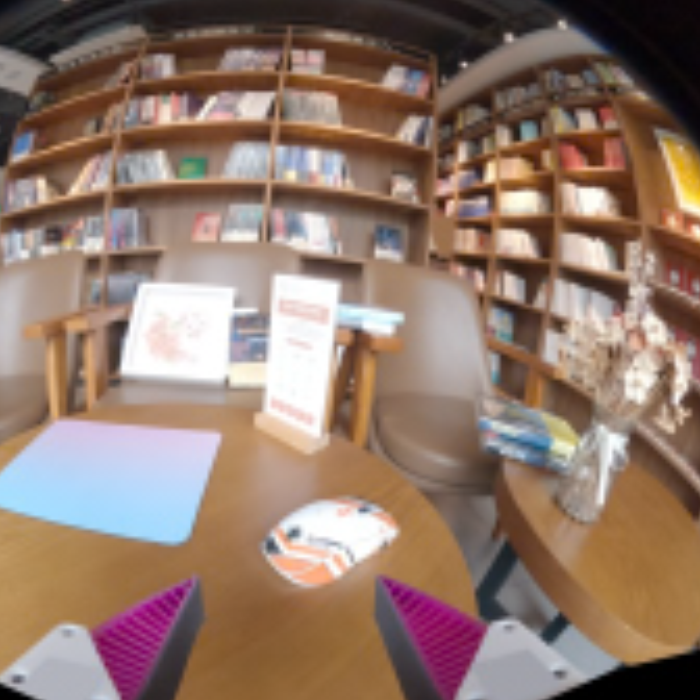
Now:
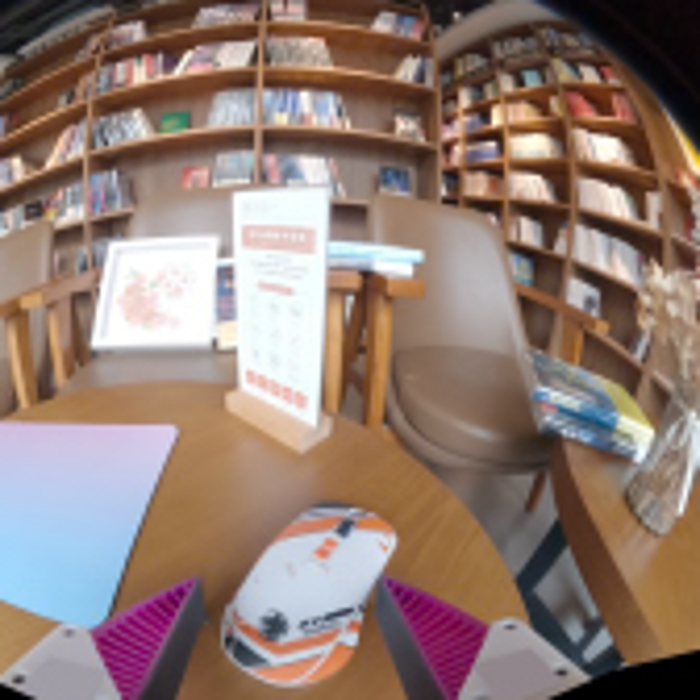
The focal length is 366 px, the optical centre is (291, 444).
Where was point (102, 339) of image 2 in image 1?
[129, 367]
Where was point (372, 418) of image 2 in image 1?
[356, 450]
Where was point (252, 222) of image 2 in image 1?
[285, 297]
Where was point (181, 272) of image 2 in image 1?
[200, 317]
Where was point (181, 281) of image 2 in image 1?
[200, 324]
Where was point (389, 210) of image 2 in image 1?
[380, 274]
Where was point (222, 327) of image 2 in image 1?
[234, 367]
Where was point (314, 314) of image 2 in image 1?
[323, 362]
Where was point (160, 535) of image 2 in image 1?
[218, 494]
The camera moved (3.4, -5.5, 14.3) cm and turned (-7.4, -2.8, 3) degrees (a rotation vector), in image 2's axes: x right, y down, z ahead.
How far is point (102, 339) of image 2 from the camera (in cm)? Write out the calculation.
Match in image 1: (129, 367)
Lens distortion: too large to triangulate
Estimated depth ≈ 73.6 cm
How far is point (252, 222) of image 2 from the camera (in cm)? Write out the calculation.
Match in image 1: (285, 297)
Lens distortion: too large to triangulate
Estimated depth ≈ 25.6 cm
